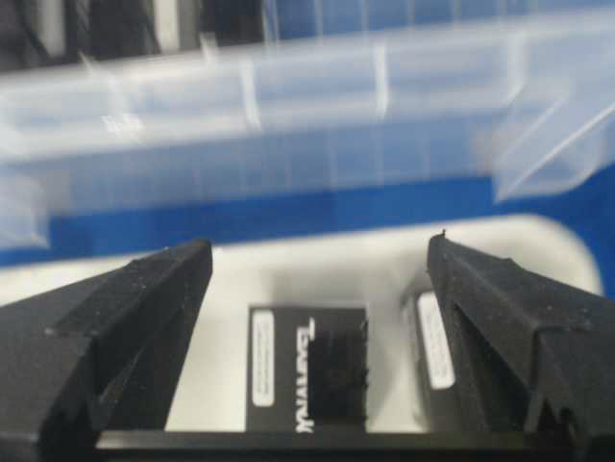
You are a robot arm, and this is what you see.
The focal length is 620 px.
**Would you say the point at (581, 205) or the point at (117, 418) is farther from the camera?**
The point at (581, 205)

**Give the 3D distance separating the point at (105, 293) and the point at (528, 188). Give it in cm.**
23.0 cm

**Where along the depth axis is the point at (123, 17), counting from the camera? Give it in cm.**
26.3 cm

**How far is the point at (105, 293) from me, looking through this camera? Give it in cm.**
10.5 cm

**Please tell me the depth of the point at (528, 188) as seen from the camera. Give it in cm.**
28.7 cm

